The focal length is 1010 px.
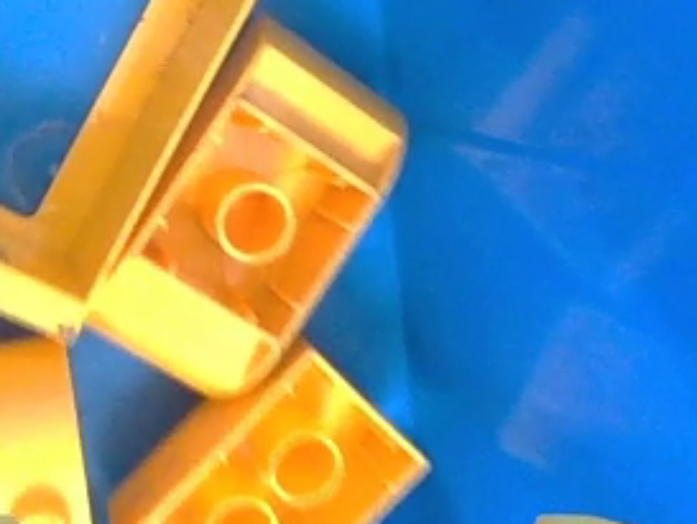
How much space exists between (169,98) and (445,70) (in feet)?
0.148

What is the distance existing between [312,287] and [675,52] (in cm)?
7.8

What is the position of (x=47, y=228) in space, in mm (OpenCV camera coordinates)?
(-53, -6, 173)

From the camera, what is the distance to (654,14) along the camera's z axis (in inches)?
4.39

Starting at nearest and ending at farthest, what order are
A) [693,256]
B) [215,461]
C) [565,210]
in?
1. [693,256]
2. [565,210]
3. [215,461]

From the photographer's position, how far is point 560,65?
13.2 centimetres

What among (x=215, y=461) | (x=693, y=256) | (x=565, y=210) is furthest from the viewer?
(x=215, y=461)

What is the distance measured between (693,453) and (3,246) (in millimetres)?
108

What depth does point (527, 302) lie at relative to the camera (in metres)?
0.154

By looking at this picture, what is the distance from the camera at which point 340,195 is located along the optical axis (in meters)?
0.171

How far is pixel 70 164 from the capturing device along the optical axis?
0.172 m

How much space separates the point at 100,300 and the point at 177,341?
1.5 centimetres

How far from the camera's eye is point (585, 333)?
5.51 inches

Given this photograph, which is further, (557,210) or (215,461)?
(215,461)

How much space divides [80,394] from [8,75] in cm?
5.9

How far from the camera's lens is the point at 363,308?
198 millimetres

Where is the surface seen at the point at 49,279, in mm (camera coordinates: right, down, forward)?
(-46, 3, 151)

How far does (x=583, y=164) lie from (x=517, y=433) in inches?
2.06

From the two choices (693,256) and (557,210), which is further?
(557,210)

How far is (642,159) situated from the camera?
0.120m

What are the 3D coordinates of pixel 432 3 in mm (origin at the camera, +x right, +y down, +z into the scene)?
(14, -42, 163)

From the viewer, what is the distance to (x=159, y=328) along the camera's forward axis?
0.544ft

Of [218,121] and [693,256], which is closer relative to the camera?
[693,256]
